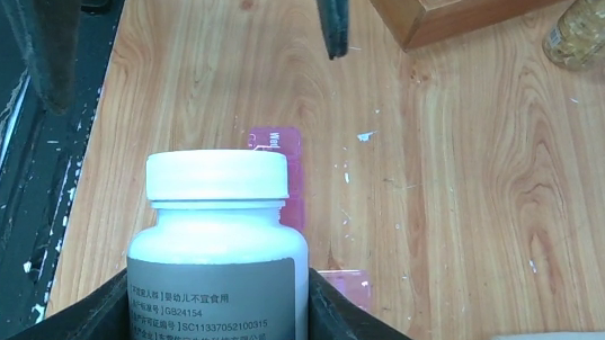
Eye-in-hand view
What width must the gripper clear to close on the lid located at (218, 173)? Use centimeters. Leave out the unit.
1.2
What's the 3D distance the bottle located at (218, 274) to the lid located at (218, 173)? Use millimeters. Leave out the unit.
23
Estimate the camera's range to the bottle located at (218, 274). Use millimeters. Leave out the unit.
99
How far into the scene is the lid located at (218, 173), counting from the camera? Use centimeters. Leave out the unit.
10.3
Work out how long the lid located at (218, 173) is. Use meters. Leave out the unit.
0.036
